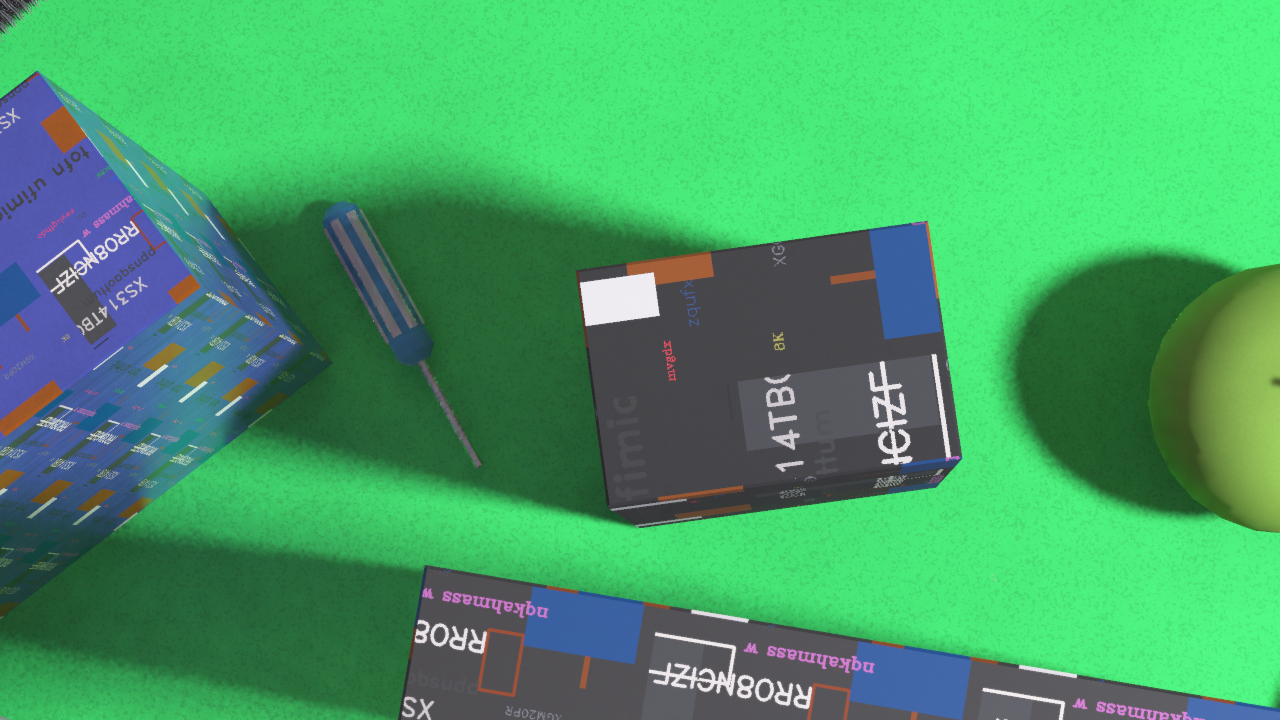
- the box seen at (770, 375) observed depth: 81.0 cm
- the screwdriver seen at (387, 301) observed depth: 96.9 cm
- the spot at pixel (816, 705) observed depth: 68.3 cm
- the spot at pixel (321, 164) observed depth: 98.7 cm
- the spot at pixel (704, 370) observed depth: 81.1 cm
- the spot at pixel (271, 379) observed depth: 93.4 cm
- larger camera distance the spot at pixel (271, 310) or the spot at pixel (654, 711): The spot at pixel (271, 310)
